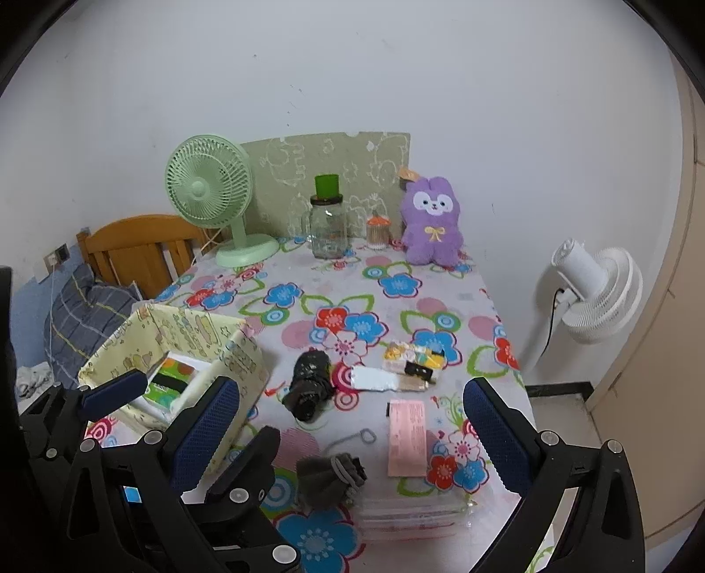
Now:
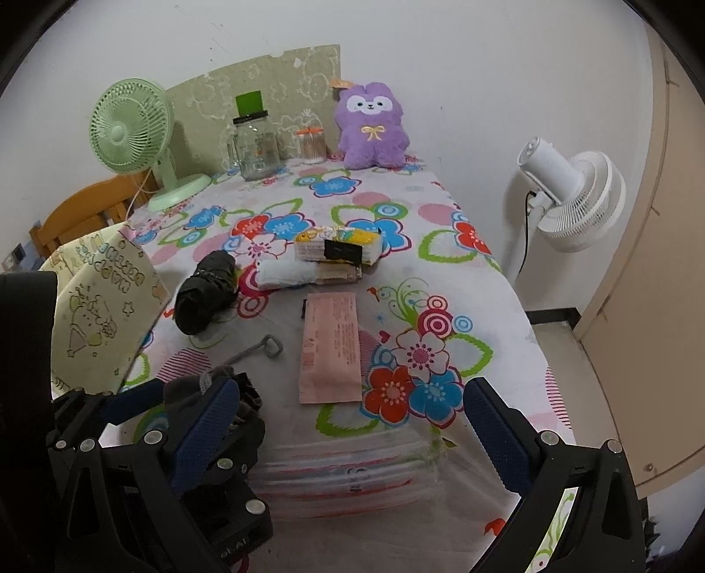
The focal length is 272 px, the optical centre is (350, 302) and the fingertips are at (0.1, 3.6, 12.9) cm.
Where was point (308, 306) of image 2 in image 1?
[391, 409]
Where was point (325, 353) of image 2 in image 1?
[405, 446]
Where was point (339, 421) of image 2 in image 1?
[410, 488]
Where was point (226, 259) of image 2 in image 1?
[324, 359]
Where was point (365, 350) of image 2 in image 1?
[429, 443]
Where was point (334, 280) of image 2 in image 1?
[409, 390]
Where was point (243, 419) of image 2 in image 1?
[358, 486]
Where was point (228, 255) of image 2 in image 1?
[324, 354]
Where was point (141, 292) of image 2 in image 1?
[252, 377]
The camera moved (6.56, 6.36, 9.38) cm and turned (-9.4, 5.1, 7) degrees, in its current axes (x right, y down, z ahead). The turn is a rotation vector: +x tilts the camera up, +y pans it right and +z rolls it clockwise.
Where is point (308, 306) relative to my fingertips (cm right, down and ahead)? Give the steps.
Match in image 1: (391, 409)
Lens distortion: too large to triangulate
Depth ≈ 21.2 cm
Right of the camera = (x - centre x) * depth / focal length = (308 - 350) * 21.2 / 272 = -3.3 cm
Down from the camera = (y - centre y) * depth / focal length = (306 - 302) * 21.2 / 272 = 0.3 cm
Offset = (right, down, depth) - fingertips = (-3.3, 0.3, 21.2) - (0.1, 3.6, 12.9) = (-3.4, -3.3, 8.3) cm
Would the fingertips close on that exact spot? no
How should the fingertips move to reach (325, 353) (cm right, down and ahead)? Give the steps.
Match in image 1: (405, 446)
Lens distortion: too large to triangulate
Depth ≈ 17.8 cm
Right of the camera = (x - centre x) * depth / focal length = (325 - 350) * 17.8 / 272 = -1.6 cm
Down from the camera = (y - centre y) * depth / focal length = (353 - 302) * 17.8 / 272 = 3.3 cm
Offset = (right, down, depth) - fingertips = (-1.6, 3.3, 17.8) - (0.1, 3.6, 12.9) = (-1.7, -0.3, 4.9) cm
Would the fingertips close on that exact spot? no
